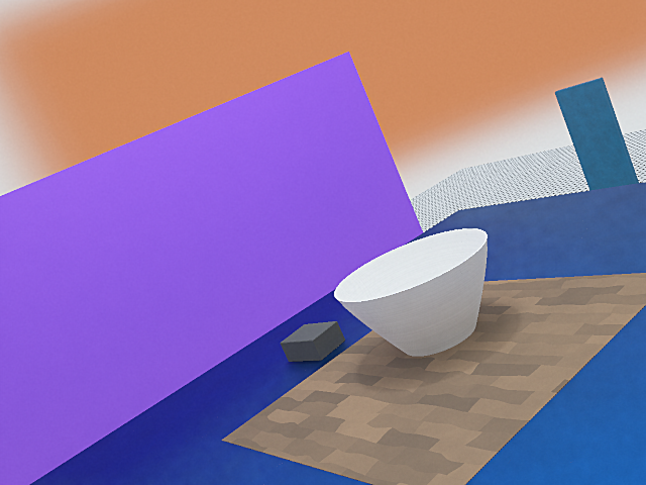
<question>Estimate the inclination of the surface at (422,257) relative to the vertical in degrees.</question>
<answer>24</answer>
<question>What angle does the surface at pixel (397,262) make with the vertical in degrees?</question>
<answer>22</answer>
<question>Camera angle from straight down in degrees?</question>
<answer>79</answer>
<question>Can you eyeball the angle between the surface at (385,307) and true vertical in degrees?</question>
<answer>22</answer>
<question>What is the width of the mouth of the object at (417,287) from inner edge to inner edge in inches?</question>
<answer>6.9</answer>
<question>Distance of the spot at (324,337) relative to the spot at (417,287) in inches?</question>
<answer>9.1</answer>
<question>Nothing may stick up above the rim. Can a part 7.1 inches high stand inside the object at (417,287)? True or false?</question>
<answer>false</answer>
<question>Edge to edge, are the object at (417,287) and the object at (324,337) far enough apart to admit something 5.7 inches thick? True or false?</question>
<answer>false</answer>
